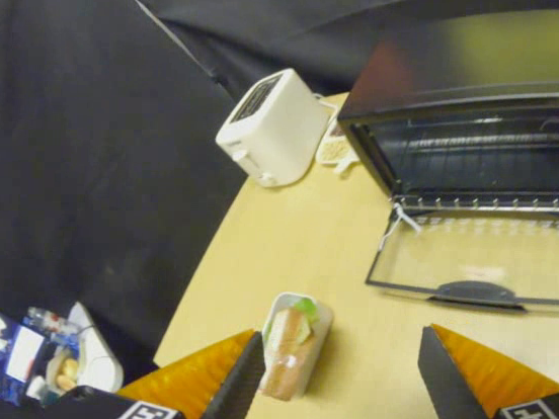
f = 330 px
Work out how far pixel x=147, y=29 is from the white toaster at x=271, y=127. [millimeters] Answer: 673 millimeters
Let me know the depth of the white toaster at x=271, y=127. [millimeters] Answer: 533 millimeters
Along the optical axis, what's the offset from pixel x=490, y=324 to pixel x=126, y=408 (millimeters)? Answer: -200 millimeters
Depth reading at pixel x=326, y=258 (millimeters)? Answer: 474 millimeters
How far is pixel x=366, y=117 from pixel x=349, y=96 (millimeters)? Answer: 56 millimeters
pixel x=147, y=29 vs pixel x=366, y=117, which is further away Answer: pixel x=147, y=29
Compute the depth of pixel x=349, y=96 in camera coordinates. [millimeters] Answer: 337 millimeters
